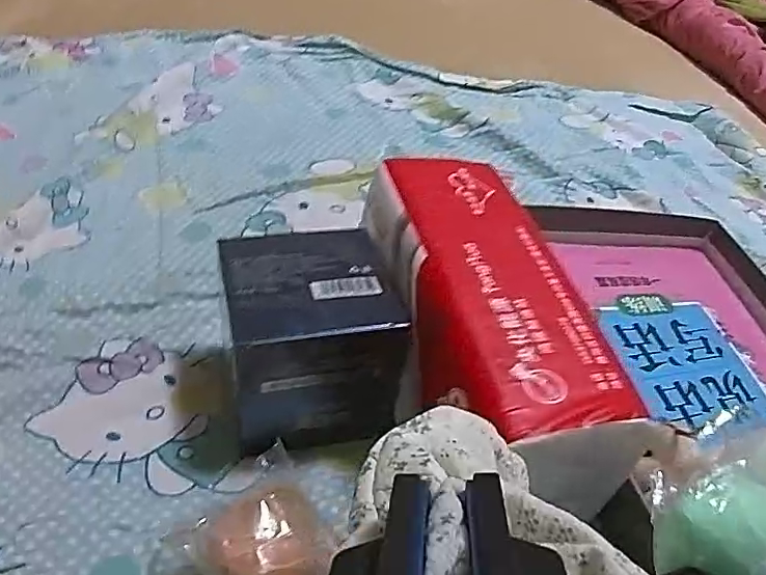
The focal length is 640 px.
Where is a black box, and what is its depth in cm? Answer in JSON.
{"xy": [315, 327], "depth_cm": 25.2}
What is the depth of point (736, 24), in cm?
90.9
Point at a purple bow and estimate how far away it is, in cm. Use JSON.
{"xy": [96, 374], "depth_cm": 27.5}
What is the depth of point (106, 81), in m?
0.444
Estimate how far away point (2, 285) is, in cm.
28.6
